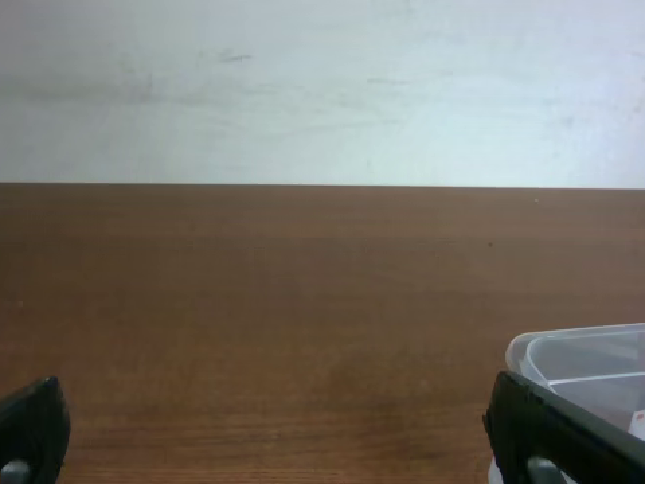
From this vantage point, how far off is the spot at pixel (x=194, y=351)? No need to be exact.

around 33 cm

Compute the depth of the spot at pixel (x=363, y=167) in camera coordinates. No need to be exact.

around 62 cm

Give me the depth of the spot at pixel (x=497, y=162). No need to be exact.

around 64 cm

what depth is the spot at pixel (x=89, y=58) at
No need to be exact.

around 51 cm

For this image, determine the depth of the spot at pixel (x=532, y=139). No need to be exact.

around 63 cm

